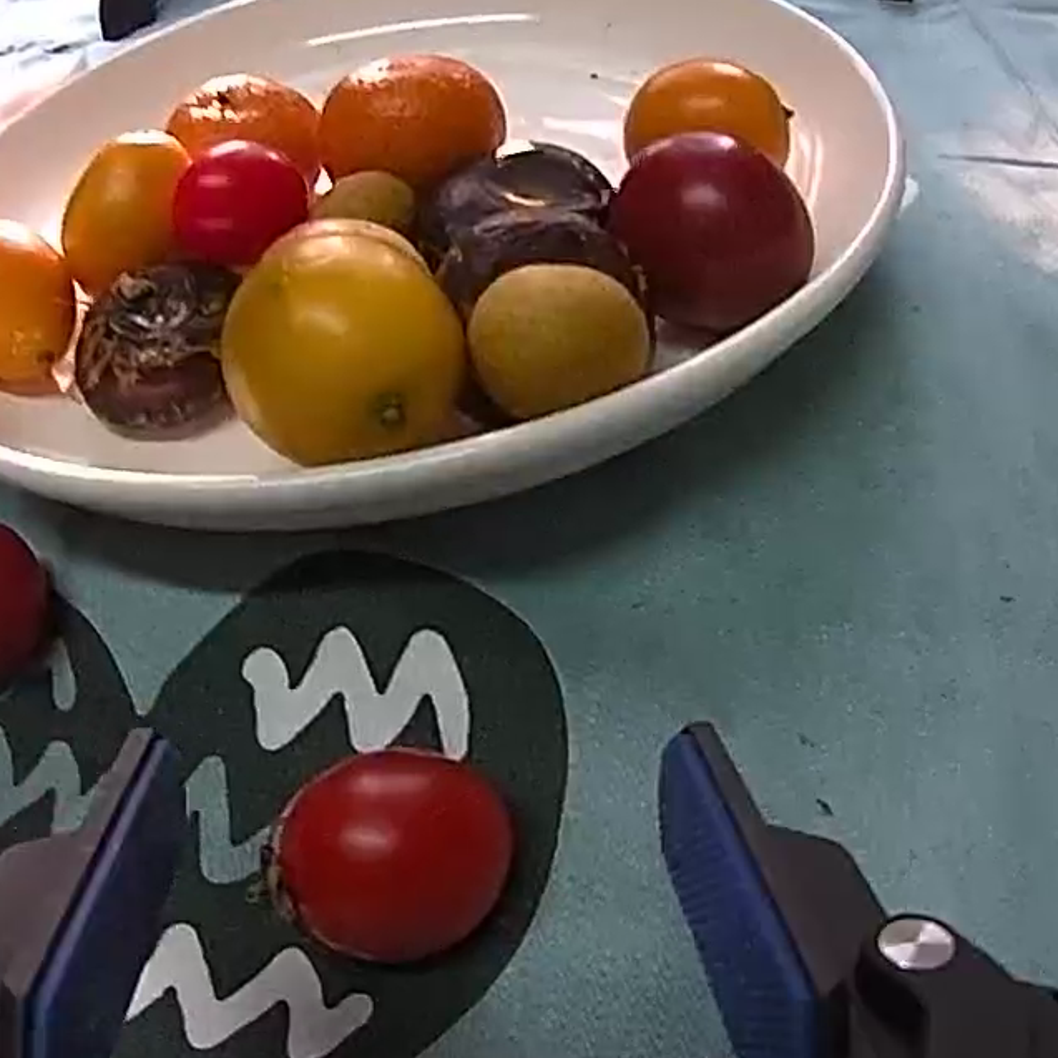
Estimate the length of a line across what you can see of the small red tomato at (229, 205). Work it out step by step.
Physical size ~ 3.1 cm
Edges: (180, 247), (287, 157)
Size in the image = sqrt((287 - 180)**2 + (247 - 157)**2) = 140 px
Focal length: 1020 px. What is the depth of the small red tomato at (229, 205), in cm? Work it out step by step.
Distance from the camera = focal length * physical size / size in the image = 1020 * 3.1 / 140 = 22.6 cm
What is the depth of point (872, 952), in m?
0.073
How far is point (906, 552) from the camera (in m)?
0.168
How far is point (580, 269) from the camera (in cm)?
15.9
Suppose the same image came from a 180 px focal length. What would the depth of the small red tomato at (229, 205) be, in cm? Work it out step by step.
Distance from the camera = focal length * physical size / size in the image = 180 * 3.1 / 140 = 4.0 cm
